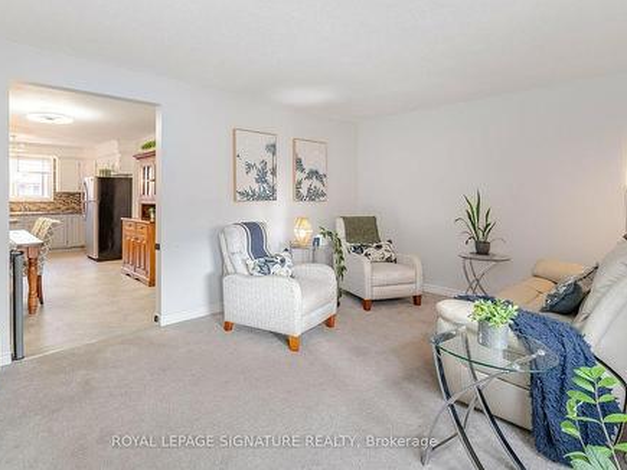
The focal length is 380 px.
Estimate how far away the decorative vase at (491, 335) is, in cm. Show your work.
Opposite edges: (477, 335), (509, 335)
Real size: about 14.4 cm
Size in pixels = 509 - 477 = 32 px
Distance = focal length * real size / size in pixels = 380 * 14.4 / 32 = 171.0 cm
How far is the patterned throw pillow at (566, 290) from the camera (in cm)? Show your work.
Opposite edges: (593, 265), (564, 315)
Real size: about 35.3 cm
Size in pixels = sqrt((593 - 564)^2 + (315 - 265)^2) = 58 px
Distance = focal length * real size / size in pixels = 380 * 35.3 / 58 = 231.3 cm
